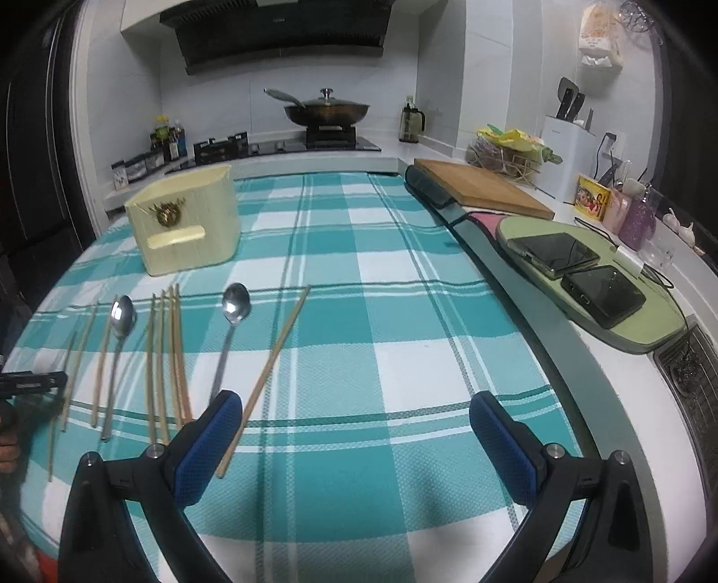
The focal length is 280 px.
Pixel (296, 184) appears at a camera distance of 64.8 centimeters.
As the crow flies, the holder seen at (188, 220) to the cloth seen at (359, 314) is 26.1 centimeters.
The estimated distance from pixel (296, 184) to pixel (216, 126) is 82.6 centimeters.
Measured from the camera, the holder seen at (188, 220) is 30.9 centimeters away.
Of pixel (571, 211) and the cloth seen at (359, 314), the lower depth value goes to the cloth seen at (359, 314).
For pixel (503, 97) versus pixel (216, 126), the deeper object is pixel (216, 126).
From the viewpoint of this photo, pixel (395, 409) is 21.1 centimeters away.
